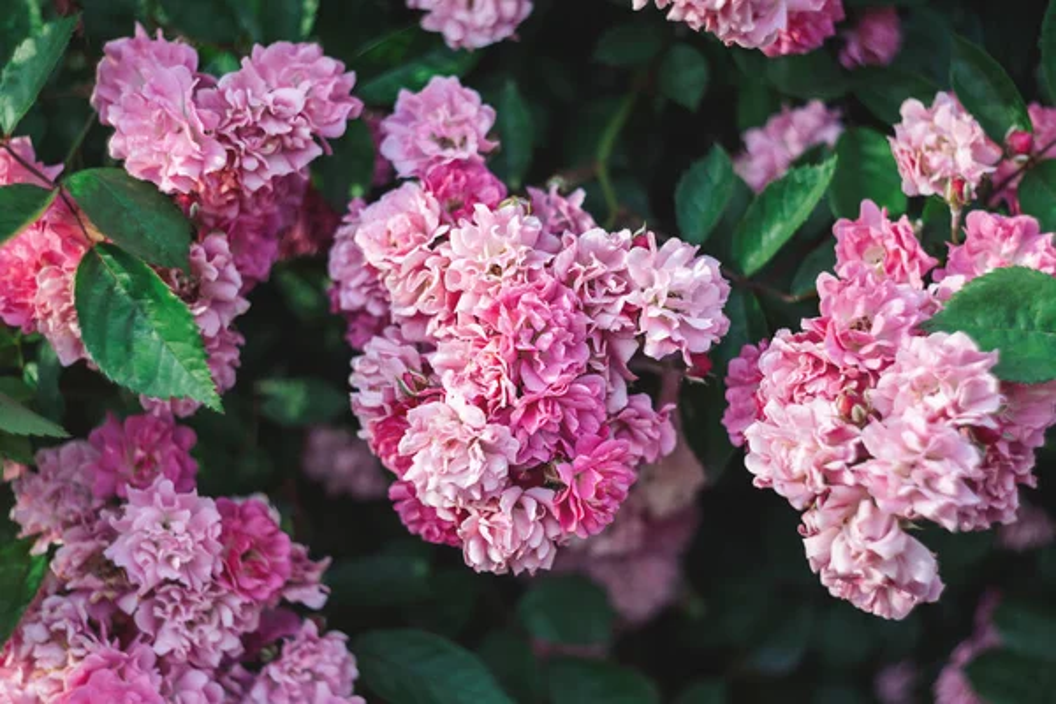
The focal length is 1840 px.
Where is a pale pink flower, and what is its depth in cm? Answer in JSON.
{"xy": [872, 562], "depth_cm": 51.5}
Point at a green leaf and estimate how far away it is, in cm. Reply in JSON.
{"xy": [139, 328], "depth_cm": 55.8}
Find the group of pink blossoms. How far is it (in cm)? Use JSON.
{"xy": [506, 342], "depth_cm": 53.3}
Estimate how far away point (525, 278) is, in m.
0.543
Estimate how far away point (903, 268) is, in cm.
55.5
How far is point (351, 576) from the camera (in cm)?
67.5
